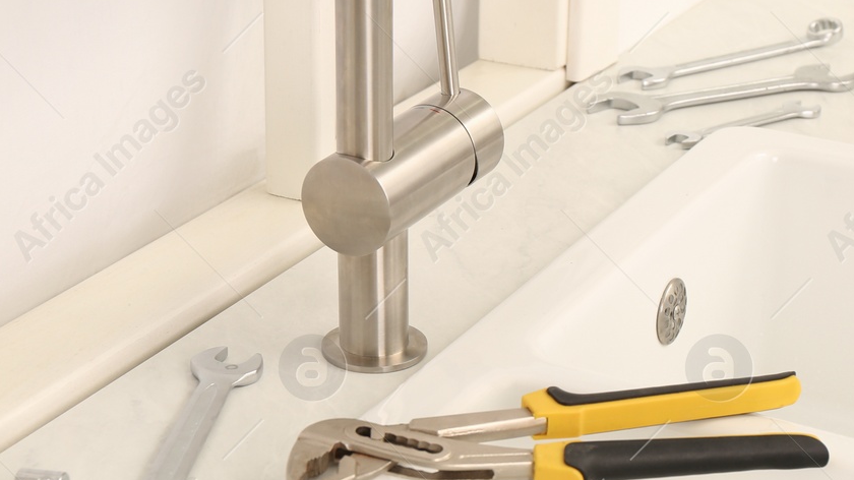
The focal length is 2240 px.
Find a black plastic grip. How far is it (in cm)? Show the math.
Location: (692, 456)
Edge pixels: (562, 460), (826, 450)
Size in the image = sqrt((826 - 562)^2 + (460 - 450)^2) = 264 px
Real size: about 11.8 cm
Depth = focal length * real size / size in the image = 2240 * 11.8 / 264 = 100.1 cm
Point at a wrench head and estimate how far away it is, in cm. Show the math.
Location: (329, 463)
Edge pixels: (286, 474), (385, 460)
Size in the image = sqrt((385 - 286)^2 + (474 - 460)^2) = 100 px
Real size: about 4.3 cm
Depth = focal length * real size / size in the image = 2240 * 4.3 / 100 = 96.3 cm
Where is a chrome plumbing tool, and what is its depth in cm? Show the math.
Location: (554, 461)
Edge pixels: (286, 466), (813, 436)
Size in the image = sqrt((813 - 286)^2 + (466 - 436)^2) = 528 px
Real size: about 23.2 cm
Depth = focal length * real size / size in the image = 2240 * 23.2 / 528 = 98.4 cm
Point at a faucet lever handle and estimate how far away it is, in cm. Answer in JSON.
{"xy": [443, 35], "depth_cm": 104.4}
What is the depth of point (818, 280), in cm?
132.6
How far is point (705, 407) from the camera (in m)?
1.027
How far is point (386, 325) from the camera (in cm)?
107.1
